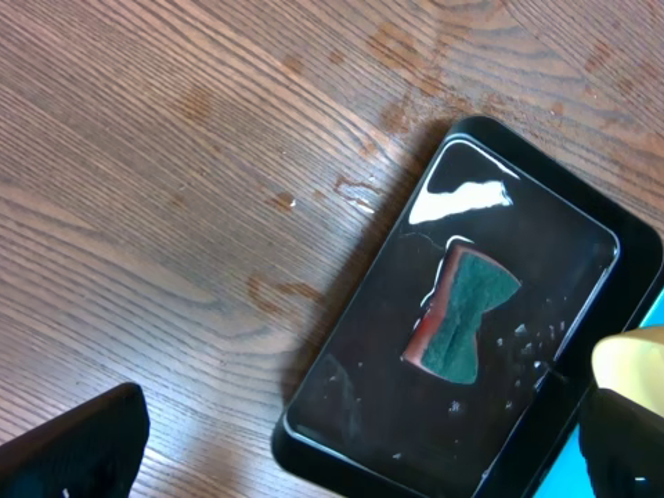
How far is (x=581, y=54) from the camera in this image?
0.322m

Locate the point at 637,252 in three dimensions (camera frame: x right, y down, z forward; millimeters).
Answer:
(230, 3, 320)

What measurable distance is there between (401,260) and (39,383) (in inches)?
10.41

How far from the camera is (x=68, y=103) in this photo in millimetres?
300

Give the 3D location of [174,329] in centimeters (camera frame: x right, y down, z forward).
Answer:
(-10.9, 5.7, 32.3)

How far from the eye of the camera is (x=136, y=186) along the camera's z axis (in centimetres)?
30.9

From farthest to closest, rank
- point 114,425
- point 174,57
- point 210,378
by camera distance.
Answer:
point 210,378
point 174,57
point 114,425

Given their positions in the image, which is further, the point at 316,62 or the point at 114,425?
the point at 316,62

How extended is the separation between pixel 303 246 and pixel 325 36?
145 millimetres

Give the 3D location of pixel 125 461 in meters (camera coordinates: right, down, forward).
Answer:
(-0.040, 0.041, 0.090)

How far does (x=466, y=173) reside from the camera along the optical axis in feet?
1.055

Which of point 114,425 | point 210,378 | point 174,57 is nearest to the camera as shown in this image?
point 114,425

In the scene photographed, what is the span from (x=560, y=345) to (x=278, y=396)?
22.4cm

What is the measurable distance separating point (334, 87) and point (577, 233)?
0.214m

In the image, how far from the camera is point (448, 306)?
334 mm

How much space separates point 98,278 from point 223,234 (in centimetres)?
8.8

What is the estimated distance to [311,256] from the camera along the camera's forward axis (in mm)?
324

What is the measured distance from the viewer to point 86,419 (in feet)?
0.258

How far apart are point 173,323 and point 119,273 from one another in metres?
0.049

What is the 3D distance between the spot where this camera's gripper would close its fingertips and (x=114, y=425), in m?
0.047

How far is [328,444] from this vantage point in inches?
13.40

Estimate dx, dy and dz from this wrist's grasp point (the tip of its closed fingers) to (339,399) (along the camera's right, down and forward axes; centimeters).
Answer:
(0.0, 7.8, 24.1)

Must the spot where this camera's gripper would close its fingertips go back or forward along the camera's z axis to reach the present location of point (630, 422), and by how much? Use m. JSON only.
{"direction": "back", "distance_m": 0.020}

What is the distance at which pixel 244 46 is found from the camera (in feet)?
0.995

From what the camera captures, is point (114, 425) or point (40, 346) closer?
point (114, 425)

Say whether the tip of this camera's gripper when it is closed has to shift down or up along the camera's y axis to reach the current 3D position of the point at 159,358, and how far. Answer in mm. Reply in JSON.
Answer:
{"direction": "down", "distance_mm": 43}
